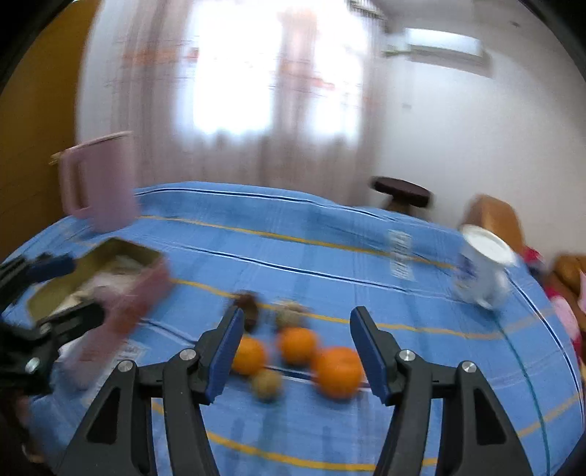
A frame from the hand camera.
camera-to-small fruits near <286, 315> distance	8.2 inches
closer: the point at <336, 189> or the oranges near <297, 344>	the oranges near <297, 344>
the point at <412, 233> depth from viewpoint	14.2 inches
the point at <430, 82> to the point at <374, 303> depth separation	48.6 inches
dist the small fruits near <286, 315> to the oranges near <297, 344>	1.4 inches
